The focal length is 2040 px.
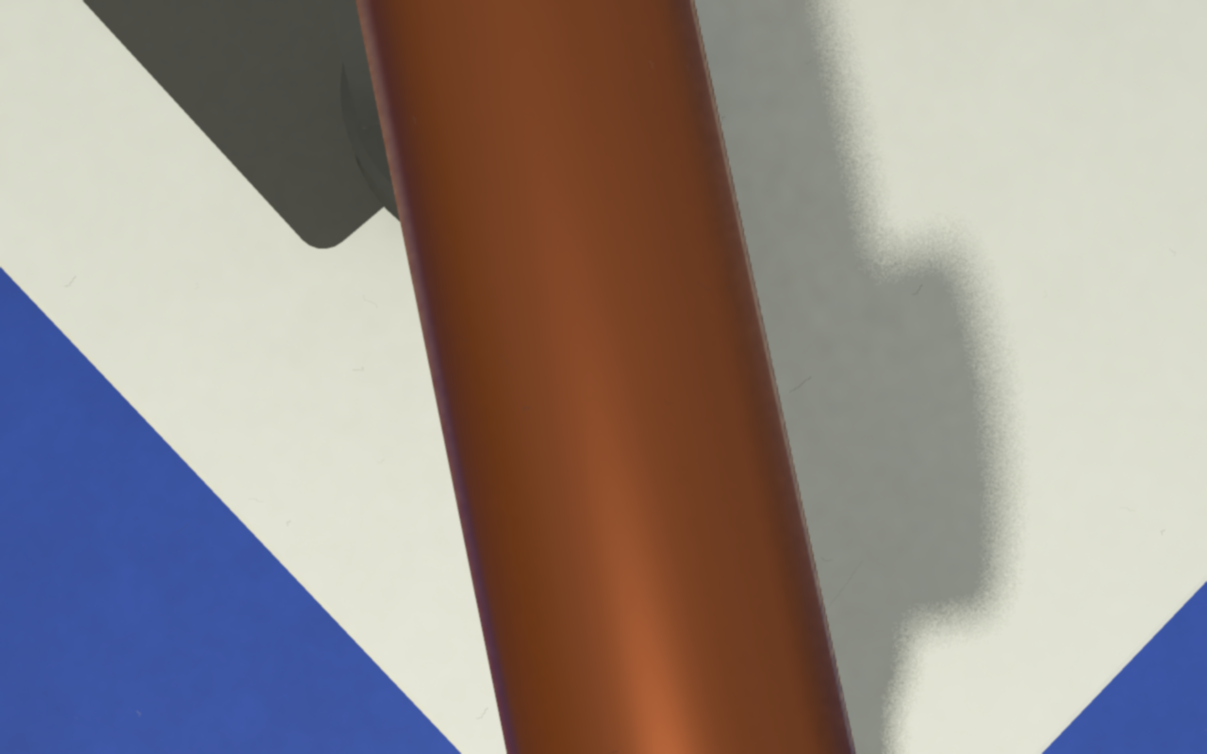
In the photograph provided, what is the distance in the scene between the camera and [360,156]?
83.1 cm

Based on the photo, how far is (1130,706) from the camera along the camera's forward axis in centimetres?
164.5

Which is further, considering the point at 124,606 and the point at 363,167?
the point at 124,606

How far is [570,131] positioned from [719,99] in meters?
0.441

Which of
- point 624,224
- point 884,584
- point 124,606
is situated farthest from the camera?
point 124,606

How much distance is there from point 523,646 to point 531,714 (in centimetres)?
1.5

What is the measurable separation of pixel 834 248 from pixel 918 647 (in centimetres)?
17.0

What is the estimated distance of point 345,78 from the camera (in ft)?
2.751

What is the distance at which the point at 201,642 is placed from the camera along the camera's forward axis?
1.660 metres

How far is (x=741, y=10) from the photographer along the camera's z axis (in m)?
0.882

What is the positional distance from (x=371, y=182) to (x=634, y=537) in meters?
0.437

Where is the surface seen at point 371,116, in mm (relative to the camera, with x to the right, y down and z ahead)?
(-81, -91, 712)

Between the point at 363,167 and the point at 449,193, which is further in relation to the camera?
the point at 363,167

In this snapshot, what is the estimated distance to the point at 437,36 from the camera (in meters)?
0.447

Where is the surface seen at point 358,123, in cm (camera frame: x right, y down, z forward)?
(-10.0, -10.3, 83.2)

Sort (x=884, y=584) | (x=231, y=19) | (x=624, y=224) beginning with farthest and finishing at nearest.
(x=231, y=19) → (x=884, y=584) → (x=624, y=224)

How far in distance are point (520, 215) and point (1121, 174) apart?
0.488m

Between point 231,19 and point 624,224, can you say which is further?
point 231,19

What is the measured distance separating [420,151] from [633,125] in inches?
1.92

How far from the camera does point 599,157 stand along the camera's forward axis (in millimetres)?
439

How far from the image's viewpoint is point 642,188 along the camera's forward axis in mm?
441

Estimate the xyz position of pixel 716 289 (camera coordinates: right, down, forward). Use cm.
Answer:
(2.5, -1.9, 44.7)

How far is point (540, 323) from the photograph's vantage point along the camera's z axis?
437mm
